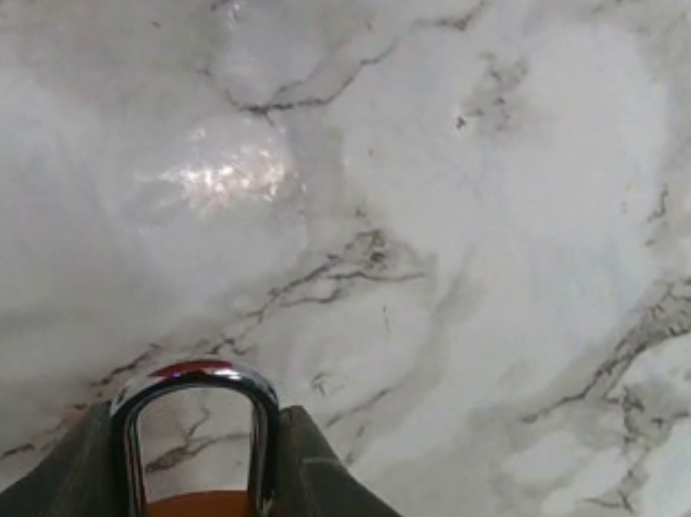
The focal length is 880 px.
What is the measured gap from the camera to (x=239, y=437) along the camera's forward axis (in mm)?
184

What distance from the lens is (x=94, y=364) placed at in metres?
0.164

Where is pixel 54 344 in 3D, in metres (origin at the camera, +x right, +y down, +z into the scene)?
(-0.055, 0.016, 0.159)

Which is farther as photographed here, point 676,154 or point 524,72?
point 676,154

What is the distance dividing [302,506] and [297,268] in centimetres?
8.5

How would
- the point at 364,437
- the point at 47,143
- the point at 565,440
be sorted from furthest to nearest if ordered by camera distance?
the point at 565,440 > the point at 364,437 > the point at 47,143

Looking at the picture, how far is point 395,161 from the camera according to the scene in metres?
0.181

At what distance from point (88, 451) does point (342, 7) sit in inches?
3.75

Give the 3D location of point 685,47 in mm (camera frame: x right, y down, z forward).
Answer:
(74, -46, 205)

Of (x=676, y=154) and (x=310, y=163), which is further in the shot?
(x=676, y=154)

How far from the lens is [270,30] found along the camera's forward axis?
16.1cm

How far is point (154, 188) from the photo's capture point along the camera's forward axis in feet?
0.523

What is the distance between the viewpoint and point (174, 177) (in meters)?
0.160

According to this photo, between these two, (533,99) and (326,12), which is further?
(533,99)

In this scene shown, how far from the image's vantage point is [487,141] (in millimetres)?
189

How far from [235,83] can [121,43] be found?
22 millimetres

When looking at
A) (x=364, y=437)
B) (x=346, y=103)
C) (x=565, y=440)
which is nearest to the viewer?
(x=346, y=103)

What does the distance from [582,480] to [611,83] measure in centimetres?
10.3

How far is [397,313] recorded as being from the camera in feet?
0.631

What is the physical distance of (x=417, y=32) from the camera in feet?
0.572

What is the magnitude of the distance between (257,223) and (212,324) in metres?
0.022

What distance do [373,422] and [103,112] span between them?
0.304 ft

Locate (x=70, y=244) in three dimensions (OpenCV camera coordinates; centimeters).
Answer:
(-5.0, -0.3, 15.5)
